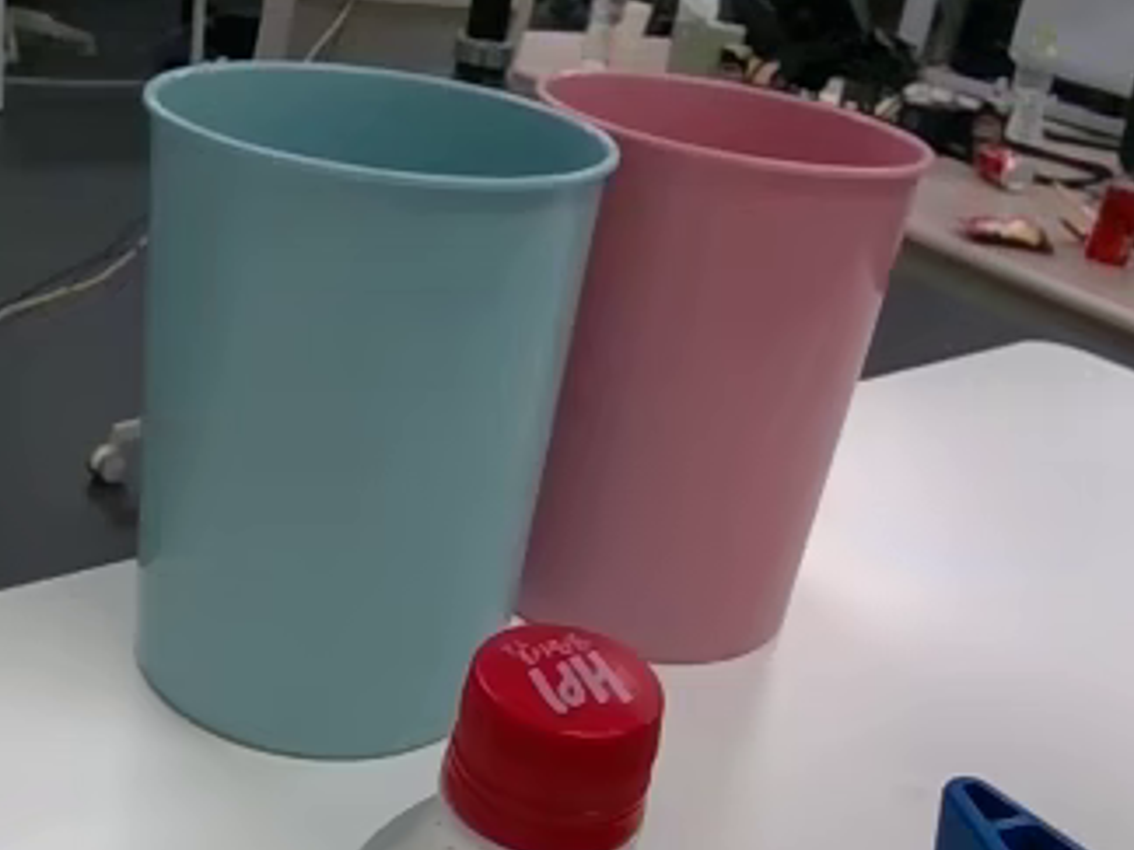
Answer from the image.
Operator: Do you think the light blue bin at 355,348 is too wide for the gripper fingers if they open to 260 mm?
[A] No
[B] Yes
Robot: [A]
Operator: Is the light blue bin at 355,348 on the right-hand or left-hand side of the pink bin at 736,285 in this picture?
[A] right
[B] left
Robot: [B]
